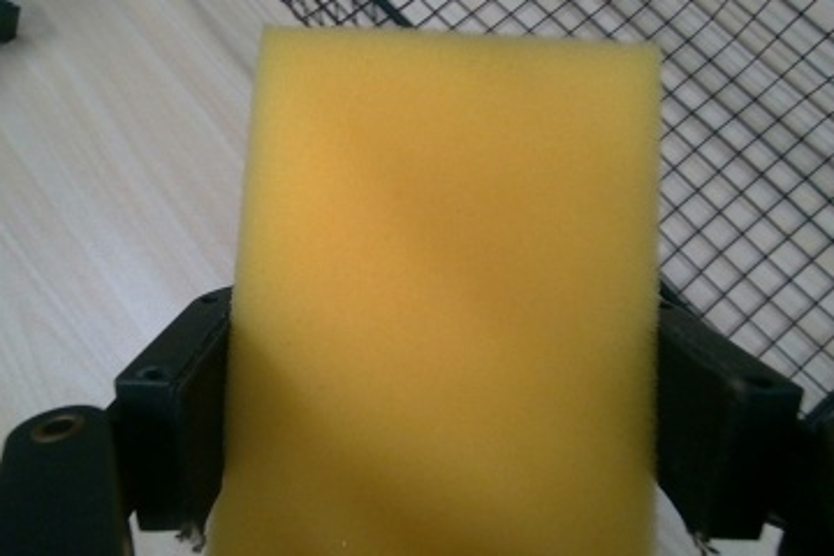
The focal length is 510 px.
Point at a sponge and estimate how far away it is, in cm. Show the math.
Position in the image: (448, 288)
Edges: (235, 291), (657, 300)
Apparent span = √((657 - 235)² + (300 - 291)²) = 422 px
Physical span ≈ 6.1 cm
Depth = focal length · physical span / apparent span = 510 · 6.1 / 422 = 7.4 cm
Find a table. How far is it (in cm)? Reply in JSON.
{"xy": [38, 218], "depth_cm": 23.4}
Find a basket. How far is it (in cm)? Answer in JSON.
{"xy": [765, 209], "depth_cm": 21.1}
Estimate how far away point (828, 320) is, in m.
0.202
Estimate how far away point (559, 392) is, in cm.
7.0
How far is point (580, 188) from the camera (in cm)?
7.1
